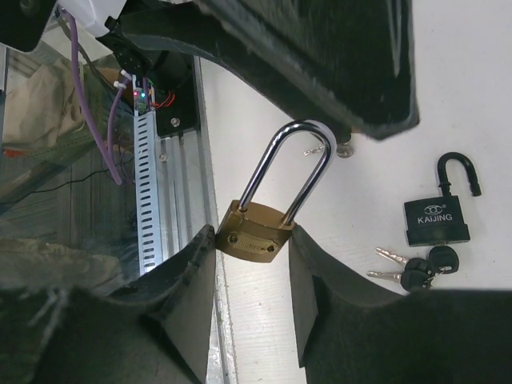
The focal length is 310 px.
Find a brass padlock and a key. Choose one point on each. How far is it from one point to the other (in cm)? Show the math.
Brass padlock: pixel (254, 231), depth ≈ 13.3 cm
Key: pixel (443, 258), depth ≈ 31.6 cm
Gap across the image ≈ 19.8 cm
Depth gap = 31.6 − 13.3 = 18.3 cm
Total distance = √(gap across the image² + depth gap²) = √(19.8² + 18.3²) = 27.0 cm
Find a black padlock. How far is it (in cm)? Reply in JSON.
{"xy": [434, 219], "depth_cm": 32.0}
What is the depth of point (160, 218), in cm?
44.7
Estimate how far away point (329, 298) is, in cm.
6.7
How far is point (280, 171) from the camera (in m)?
0.41
